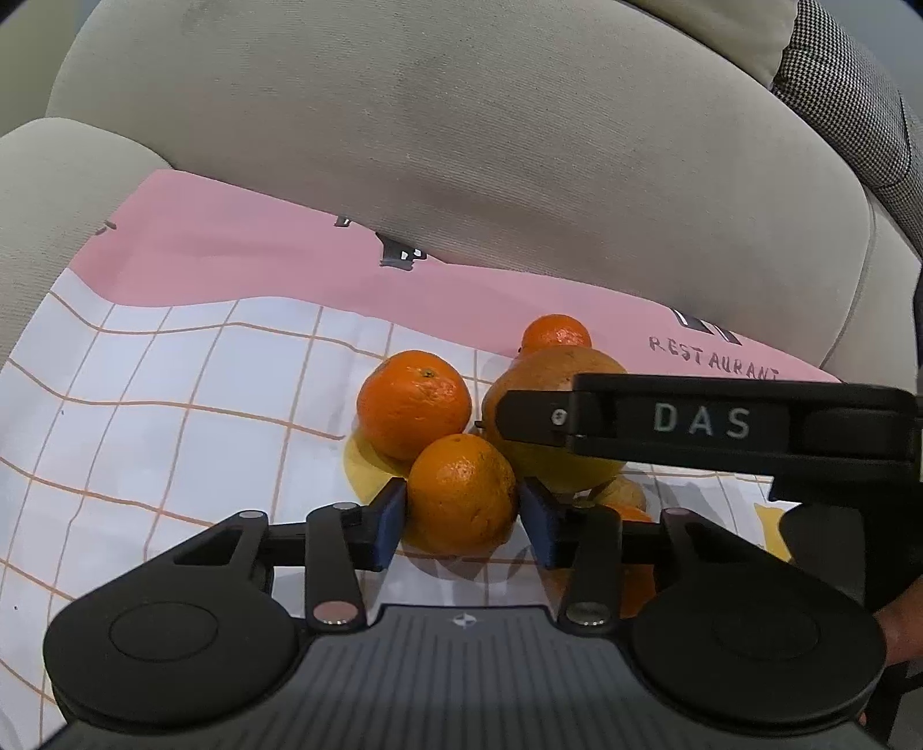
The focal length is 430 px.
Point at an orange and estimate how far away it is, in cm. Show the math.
Position in the image: (415, 399)
Endpoints: (362, 431), (459, 375)
Size in the image = sqrt((459 - 362)**2 + (431 - 375)**2) = 112 px
Real size ~ 4.6 cm
Distance from the camera = focal length * real size / size in the image = 430 * 4.6 / 112 = 17.7 cm
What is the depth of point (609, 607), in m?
0.06
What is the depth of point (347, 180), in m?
0.30
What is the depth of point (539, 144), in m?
0.29
